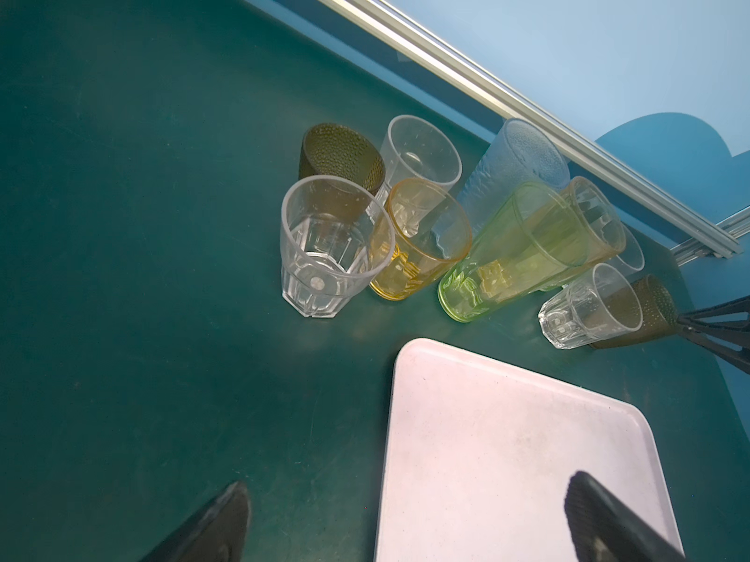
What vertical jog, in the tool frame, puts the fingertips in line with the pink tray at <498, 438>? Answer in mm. down 164 mm
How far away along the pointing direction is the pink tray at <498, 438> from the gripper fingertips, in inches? 6.6 in
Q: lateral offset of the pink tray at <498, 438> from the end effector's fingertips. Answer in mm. right 96 mm
